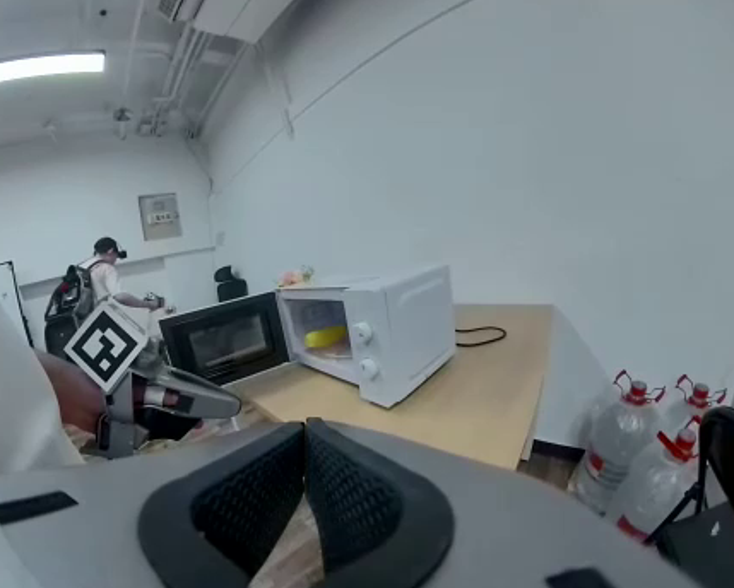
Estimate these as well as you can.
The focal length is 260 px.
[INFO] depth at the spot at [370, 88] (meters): 1.27
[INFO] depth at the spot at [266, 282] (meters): 2.37
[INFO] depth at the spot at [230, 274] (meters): 2.74
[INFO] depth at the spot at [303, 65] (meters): 1.49
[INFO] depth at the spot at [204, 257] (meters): 2.87
